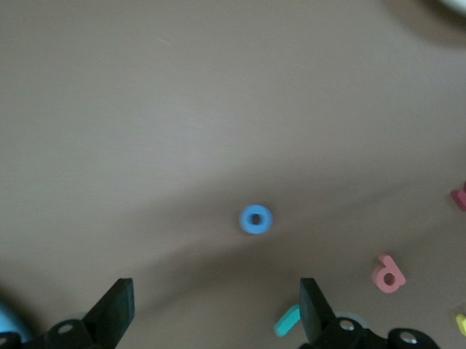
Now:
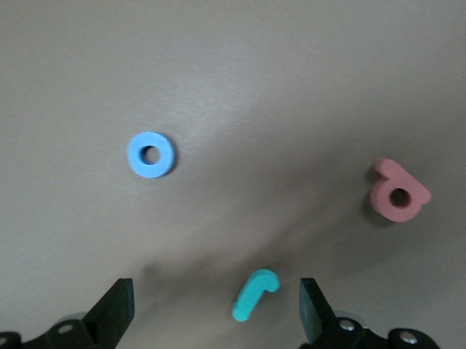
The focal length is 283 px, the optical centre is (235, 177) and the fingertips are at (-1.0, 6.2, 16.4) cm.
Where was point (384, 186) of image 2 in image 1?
[382, 270]
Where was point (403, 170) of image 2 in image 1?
[394, 263]
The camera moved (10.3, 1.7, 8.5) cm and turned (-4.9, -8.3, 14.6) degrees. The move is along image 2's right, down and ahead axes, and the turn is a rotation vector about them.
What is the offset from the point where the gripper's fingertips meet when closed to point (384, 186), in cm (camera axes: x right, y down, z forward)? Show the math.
Same point in image 1: (382, 270)
Lens distortion: small
With the camera's turn undone = (382, 270) rotated by (4.9, 8.3, -14.6) degrees = (453, 204)
Shift in x = 453 - 384 = 69 px
Pixels from centre = 453 - 235 = 218 px
Depth = (focal length * move right - pixels from centre * move ahead) / shift = (283 * 10.3 - 218 * 8.5) / 69 = (2914.9 - 1853) / 69 = 1061.9 / 69 = 15.4 cm
Right of the camera = (x - centre x) * depth / focal length = (384 - 235) * 15.4 / 283 = 8.1 cm
Down from the camera = (y - centre y) * depth / focal length = (186 - 177) * 15.4 / 283 = 0.5 cm
From the fingertips = (right, down, depth) - fingertips = (8.1, 0.5, 15.4) - (-1.0, 6.2, 16.4) = (9.1, -5.7, -1.0) cm
Would closing now pinch that exact spot? no
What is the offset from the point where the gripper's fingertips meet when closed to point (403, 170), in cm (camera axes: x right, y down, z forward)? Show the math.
Same point in image 1: (394, 263)
Lens distortion: small
With the camera's turn undone = (394, 263) rotated by (4.9, 8.3, -14.6) degrees = (465, 193)
Shift in x = 465 - 403 = 62 px
Pixels from centre = 465 - 235 = 230 px
Depth = (focal length * move right - pixels from centre * move ahead) / shift = (283 * 10.3 - 230 * 8.5) / 62 = (2914.9 - 1955) / 62 = 959.9 / 62 = 15.5 cm
Right of the camera = (x - centre x) * depth / focal length = (403 - 235) * 15.5 / 283 = 9.2 cm
Down from the camera = (y - centre y) * depth / focal length = (170 - 177) * 15.5 / 283 = -0.4 cm
From the fingertips = (right, down, depth) - fingertips = (9.2, -0.4, 15.5) - (-1.0, 6.2, 16.4) = (10.2, -6.6, -0.9) cm
Would closing now pinch that exact spot? no
